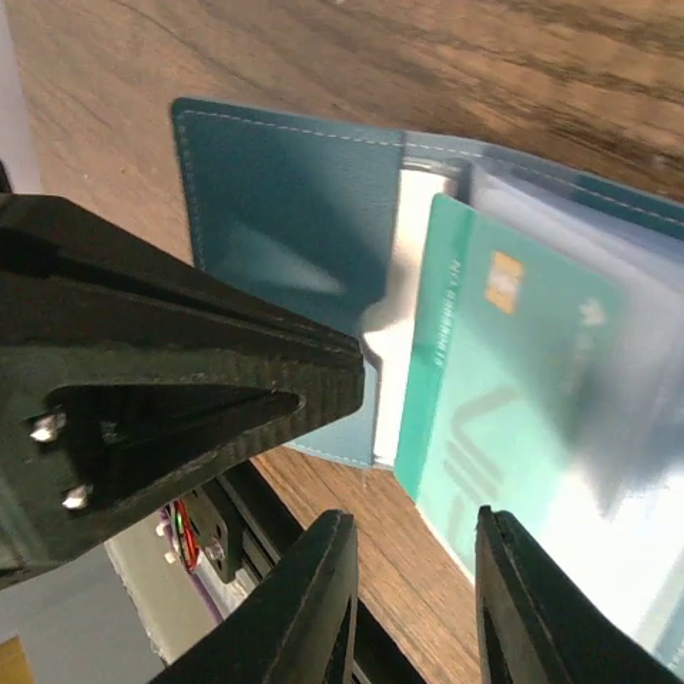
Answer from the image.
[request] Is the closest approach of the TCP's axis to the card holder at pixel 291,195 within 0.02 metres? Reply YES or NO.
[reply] NO
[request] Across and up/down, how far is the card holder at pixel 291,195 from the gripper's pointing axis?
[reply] 0.031 metres left, then 0.046 metres up
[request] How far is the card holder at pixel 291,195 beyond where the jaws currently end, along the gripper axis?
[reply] 0.067 metres
